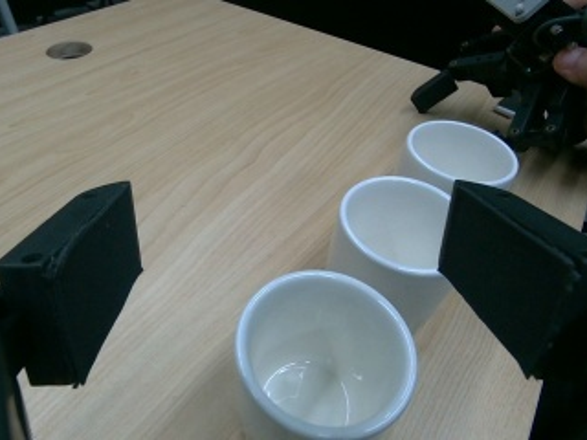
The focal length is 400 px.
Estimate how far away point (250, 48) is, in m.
0.47
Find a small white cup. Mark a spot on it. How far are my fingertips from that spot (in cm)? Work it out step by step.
Where the fingertips would meet: pixel (285, 202), depth ≈ 10.8 cm
Small white cup: pixel (325, 352), depth ≈ 18.8 cm
Ahead = object depth - fingertip depth = 18.8 - 10.8 = 8.0 cm
Right of the fingertips ≈ 2.2 cm
Down from the fingertips ≈ 6.7 cm
Distance = sqrt(ahead^2 + right^2 + down^2) = sqrt(8.0^2 + 2.2^2 + 6.7^2) = 10.7 cm
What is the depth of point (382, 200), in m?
0.21
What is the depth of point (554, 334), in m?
0.07
